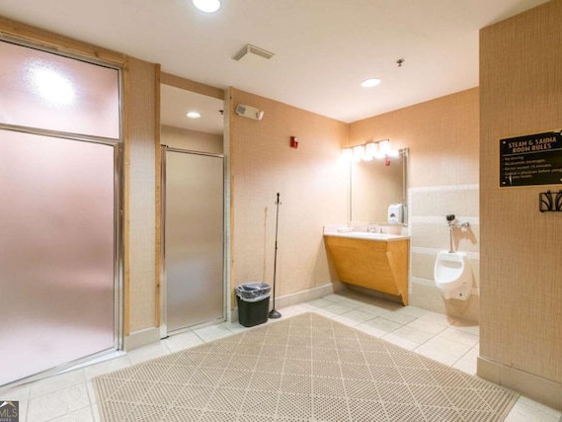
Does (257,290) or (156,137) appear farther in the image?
(257,290)

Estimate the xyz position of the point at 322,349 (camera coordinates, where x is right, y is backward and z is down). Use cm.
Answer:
(38, -252, 127)

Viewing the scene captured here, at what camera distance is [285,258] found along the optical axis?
143 inches

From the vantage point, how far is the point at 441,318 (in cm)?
329

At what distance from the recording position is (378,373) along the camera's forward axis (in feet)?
7.11

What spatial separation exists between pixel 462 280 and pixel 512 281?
47.7 inches

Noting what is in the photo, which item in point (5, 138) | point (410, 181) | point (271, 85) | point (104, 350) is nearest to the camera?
point (5, 138)

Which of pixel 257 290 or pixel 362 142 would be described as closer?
pixel 257 290

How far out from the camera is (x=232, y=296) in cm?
309

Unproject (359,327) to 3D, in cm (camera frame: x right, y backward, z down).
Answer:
(84, -301, 127)

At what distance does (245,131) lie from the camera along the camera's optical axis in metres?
3.21

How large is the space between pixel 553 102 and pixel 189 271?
3.23 m

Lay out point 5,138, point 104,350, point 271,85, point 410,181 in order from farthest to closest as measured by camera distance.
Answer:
point 410,181 > point 271,85 > point 104,350 > point 5,138

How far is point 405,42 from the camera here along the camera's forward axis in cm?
227

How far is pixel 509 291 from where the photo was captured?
2.01 metres

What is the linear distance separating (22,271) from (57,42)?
177cm

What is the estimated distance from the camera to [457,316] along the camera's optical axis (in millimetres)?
3301

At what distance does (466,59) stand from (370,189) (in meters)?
1.93

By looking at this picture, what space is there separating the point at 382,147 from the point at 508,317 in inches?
100

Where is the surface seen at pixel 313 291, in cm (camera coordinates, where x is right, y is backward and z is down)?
(46, -392, 115)

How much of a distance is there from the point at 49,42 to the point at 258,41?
5.24 feet

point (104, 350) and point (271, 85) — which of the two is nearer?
point (104, 350)

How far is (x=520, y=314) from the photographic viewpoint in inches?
77.6
